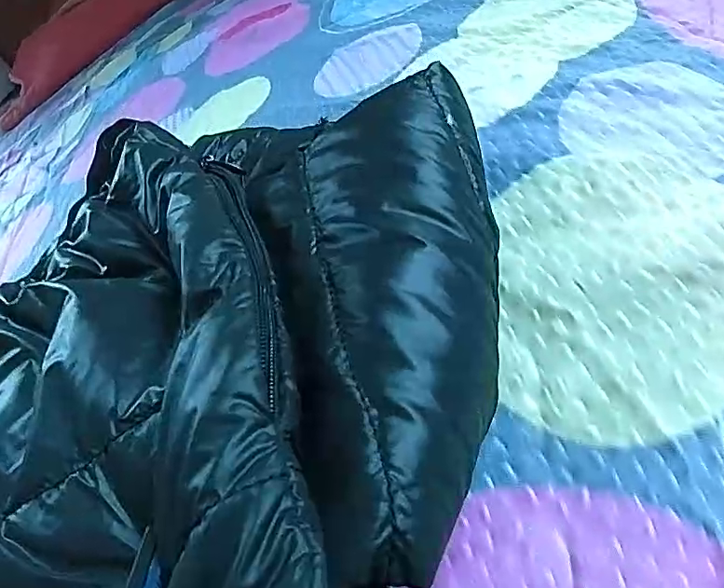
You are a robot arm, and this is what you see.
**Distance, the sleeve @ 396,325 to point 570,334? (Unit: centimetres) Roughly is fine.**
6 centimetres

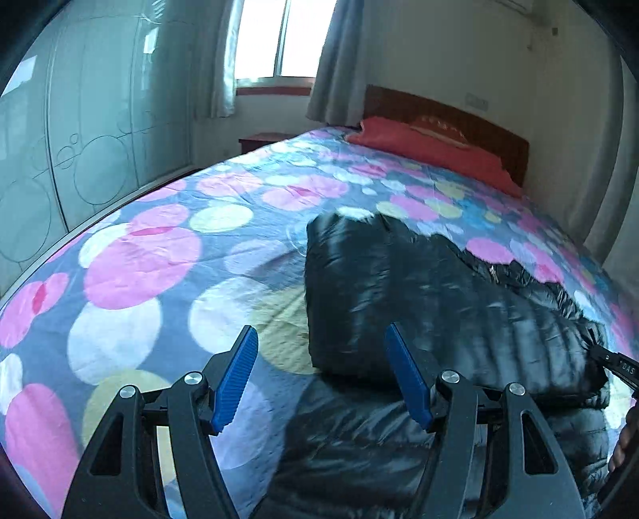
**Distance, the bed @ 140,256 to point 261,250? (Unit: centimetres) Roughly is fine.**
17 centimetres

